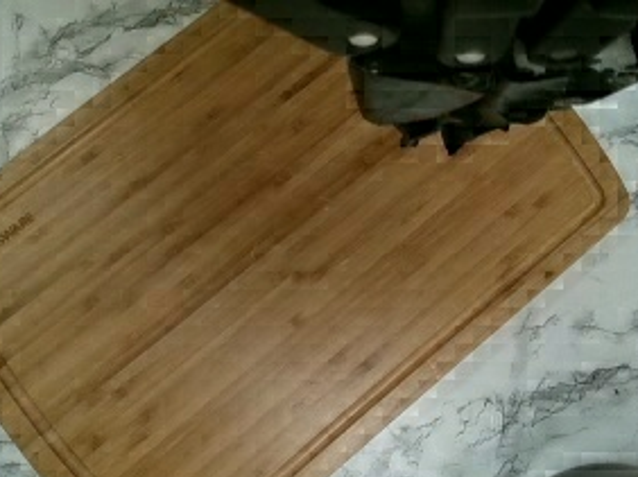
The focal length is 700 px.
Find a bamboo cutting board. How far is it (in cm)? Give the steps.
Position in the image: (263, 281)
Endpoints: (121, 79), (404, 406)
Size in the image = √((404 − 121)² + (406 − 79)²) = 432 px
Actual size ≈ 29.4 cm
Distance = focal length × actual size ÷ size in the image = 700 × 29.4 ÷ 432 = 47.6 cm
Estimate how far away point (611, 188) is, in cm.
47.3
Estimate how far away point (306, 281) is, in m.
0.46
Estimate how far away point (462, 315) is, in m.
0.46
